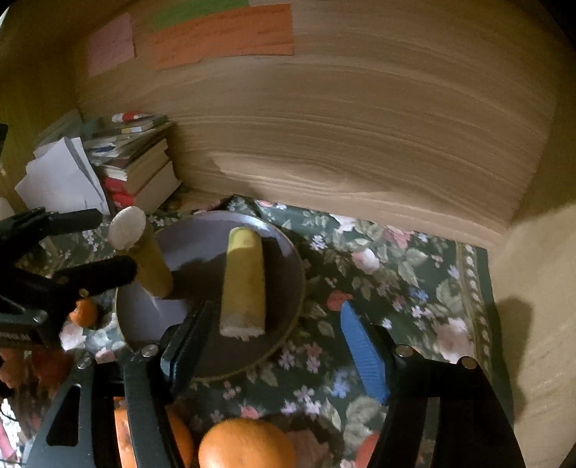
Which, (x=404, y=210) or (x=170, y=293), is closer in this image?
(x=170, y=293)

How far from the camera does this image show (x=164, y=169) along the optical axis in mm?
329

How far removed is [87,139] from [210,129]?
24.5 cm

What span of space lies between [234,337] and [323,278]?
10.7 centimetres

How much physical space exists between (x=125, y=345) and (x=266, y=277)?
0.16m

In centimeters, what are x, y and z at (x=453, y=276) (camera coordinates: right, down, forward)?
(21.0, 5.0, 24.6)

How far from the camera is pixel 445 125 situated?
194mm

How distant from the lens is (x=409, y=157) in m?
0.24

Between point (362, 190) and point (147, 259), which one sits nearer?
point (147, 259)

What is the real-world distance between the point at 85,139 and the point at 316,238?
0.45 m

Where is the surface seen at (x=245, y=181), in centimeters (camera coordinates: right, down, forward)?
(-6.0, -7.5, 33.4)

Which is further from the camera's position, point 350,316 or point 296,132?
point 296,132

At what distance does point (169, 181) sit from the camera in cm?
34.6

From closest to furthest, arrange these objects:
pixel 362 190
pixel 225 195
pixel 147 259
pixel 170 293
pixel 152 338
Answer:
pixel 147 259, pixel 152 338, pixel 170 293, pixel 362 190, pixel 225 195

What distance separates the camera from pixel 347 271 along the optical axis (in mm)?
253

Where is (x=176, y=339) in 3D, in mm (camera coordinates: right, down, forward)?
(-42, 40, 77)

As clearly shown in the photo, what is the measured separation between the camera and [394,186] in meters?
0.27

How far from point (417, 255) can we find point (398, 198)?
0.07m

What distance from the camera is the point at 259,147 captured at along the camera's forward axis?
0.954ft

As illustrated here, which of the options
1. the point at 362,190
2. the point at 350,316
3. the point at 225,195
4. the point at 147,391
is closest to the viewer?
the point at 147,391

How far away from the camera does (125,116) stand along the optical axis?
0.927 feet

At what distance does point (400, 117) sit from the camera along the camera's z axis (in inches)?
8.28

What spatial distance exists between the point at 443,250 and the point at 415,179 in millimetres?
100
